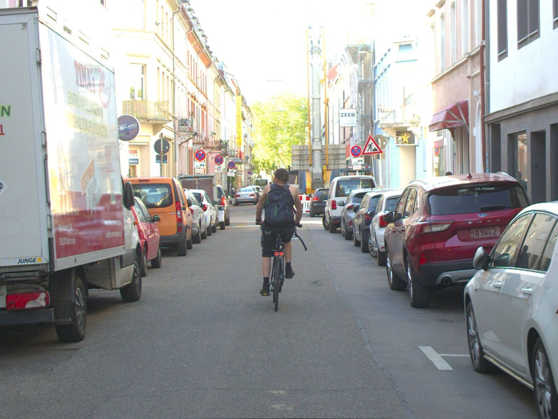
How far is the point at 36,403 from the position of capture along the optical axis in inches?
346

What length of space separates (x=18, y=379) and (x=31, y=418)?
6.96 ft

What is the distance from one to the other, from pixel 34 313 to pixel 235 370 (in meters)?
2.23

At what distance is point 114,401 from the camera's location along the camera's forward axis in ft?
28.5

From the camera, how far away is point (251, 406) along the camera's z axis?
8374 millimetres

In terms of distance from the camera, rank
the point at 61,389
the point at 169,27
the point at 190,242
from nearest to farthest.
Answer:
the point at 61,389 < the point at 190,242 < the point at 169,27

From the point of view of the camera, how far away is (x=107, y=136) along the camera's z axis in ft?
44.9

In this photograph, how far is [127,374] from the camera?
10.2 metres

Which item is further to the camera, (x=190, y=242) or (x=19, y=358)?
(x=190, y=242)

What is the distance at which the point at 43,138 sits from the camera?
35.7ft

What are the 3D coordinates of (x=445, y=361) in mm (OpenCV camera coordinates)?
(1496, 1359, 10748)

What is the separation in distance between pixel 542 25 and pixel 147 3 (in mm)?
36070

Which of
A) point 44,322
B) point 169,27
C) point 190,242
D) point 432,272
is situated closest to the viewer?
point 44,322

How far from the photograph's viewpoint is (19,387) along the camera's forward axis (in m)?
9.63

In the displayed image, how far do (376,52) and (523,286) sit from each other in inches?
2645

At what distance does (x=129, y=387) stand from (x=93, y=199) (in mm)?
3576

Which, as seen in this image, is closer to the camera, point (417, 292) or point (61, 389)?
point (61, 389)

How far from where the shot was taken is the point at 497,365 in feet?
32.3

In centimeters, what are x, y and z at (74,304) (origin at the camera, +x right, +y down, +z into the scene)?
(-205, 95, 1202)

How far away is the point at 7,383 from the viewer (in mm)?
9913

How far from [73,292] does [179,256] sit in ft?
47.0

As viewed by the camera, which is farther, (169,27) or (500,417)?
(169,27)

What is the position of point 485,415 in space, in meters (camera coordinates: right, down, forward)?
(1.41, 1.40, 8.16)
